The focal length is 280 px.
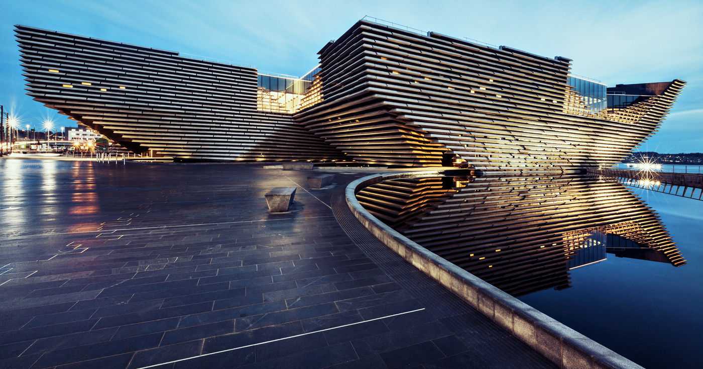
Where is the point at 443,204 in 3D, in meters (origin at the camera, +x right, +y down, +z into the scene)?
(4.14, 0.92, 12.46)

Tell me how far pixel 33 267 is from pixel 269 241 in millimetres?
3432

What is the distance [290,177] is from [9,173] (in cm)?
1785

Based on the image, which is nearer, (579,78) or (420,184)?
(420,184)

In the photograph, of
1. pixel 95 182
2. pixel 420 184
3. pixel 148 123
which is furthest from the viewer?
pixel 148 123

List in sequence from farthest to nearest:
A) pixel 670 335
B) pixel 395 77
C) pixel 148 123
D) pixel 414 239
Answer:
1. pixel 148 123
2. pixel 395 77
3. pixel 414 239
4. pixel 670 335

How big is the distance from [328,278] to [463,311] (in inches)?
71.2

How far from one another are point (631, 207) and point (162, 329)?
69.8 feet

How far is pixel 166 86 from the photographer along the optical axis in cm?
3650

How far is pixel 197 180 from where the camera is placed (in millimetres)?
16984

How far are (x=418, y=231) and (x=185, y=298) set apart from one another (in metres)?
6.90

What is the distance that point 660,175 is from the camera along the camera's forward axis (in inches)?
1297

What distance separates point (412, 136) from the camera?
3297 cm

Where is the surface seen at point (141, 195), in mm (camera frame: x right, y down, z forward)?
(-8044, 432, 10555)

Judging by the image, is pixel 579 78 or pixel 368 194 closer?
pixel 368 194

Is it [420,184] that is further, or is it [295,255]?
[420,184]

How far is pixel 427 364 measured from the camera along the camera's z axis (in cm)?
232

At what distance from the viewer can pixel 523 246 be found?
8.37 meters

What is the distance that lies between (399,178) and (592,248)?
1652 cm

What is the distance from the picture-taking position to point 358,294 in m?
3.53

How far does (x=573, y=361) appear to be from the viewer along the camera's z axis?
7.09ft

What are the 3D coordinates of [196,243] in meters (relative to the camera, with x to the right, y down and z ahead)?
(-3.06, 1.16, 5.45)

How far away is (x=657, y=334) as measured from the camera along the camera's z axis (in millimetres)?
4617
